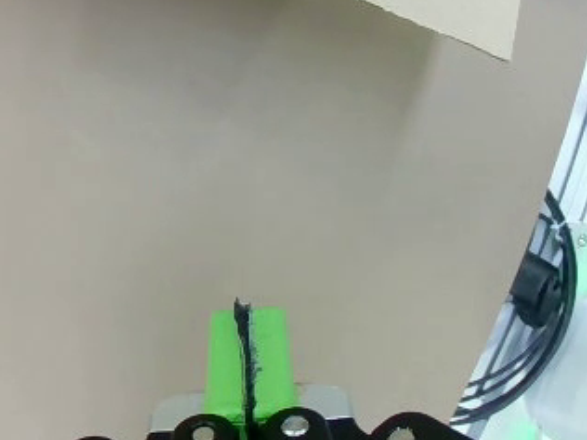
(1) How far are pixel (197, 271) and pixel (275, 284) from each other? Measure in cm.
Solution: 4.7
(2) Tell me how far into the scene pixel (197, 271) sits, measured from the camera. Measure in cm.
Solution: 39.7
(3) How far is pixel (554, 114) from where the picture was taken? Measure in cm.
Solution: 40.7
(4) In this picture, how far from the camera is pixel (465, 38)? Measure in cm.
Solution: 24.3
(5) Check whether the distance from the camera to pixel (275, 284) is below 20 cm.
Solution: no
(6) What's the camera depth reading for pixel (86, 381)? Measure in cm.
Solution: 40.1
